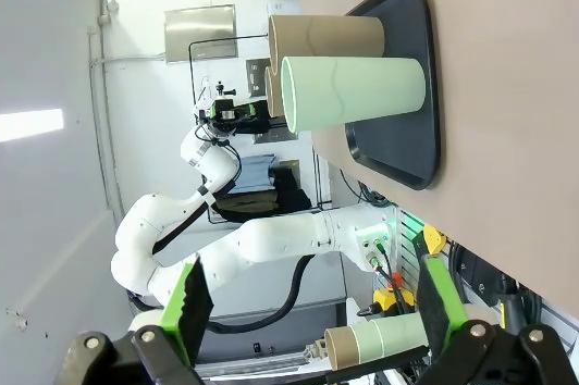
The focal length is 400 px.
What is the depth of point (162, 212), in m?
1.004
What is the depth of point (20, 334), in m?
1.787
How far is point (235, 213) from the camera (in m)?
4.003
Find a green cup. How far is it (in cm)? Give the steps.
Position in the image: (352, 94)
Opposite edges: (353, 57), (353, 121)
Apparent span = 121 - 57 = 64 px
True span ≈ 7.2 cm
Depth = focal length · true span / apparent span = 400 · 7.2 / 64 = 45.0 cm
